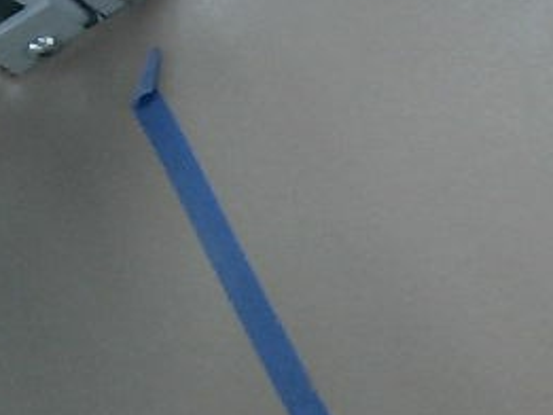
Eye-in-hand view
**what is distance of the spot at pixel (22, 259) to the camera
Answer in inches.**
approx. 12.0 in

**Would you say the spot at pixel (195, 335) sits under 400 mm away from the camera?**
yes

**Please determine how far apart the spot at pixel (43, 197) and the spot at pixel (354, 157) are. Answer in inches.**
approx. 3.8 in

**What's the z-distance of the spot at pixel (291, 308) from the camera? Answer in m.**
approx. 0.275 m

